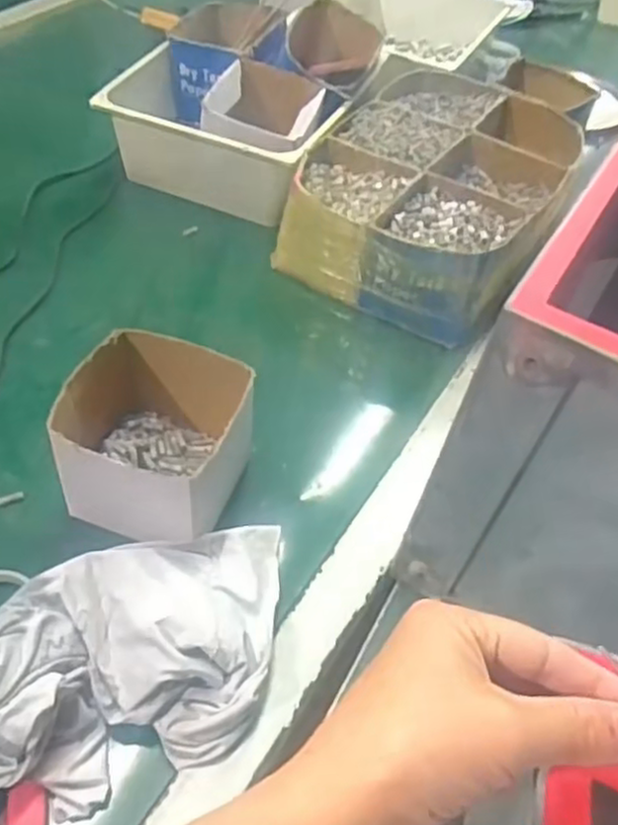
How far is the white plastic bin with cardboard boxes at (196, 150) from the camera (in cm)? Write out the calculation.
Opposite edges: (90, 98), (281, 210)
Actual size ≈ 29.3 cm
Size in pixels = sqrt((281 - 90)^2 + (210 - 98)^2) = 221 px
Focal length ≈ 730 px
Depth = focal length * actual size / size in pixels = 730 * 29.3 / 221 = 96.8 cm
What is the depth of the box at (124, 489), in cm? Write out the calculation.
Opposite edges: (148, 330), (148, 541)
Actual size ≈ 18.2 cm
Size in pixels = 541 - 330 = 211 px
Depth = focal length * actual size / size in pixels = 730 * 18.2 / 211 = 63.0 cm
